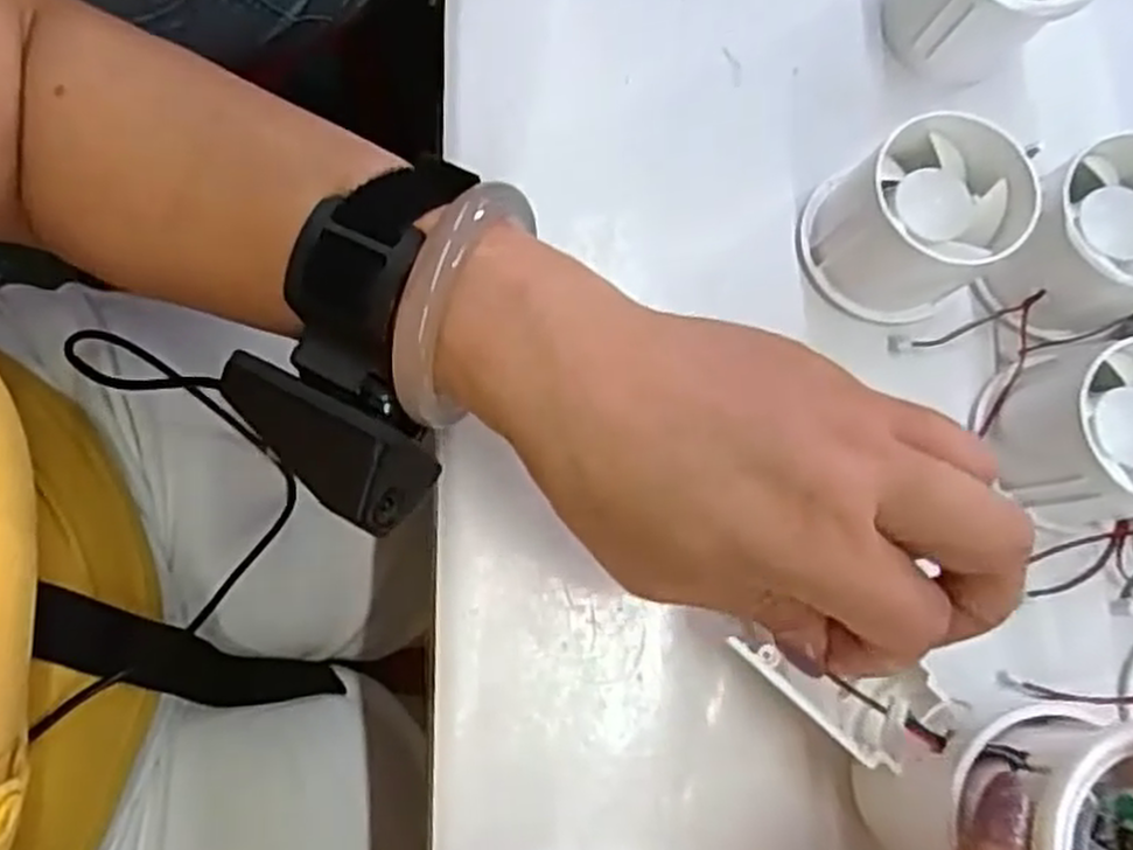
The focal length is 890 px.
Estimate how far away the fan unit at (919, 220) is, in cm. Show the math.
Endpoints: (821, 295), (1017, 141)
Actual span ≈ 8.3 cm
Span in pixels = √((1017 − 821)² + (295 − 141)²) = 249 px
Distance from the camera = focal length × actual span / span in pixels = 890 × 8.3 / 249 = 29.7 cm
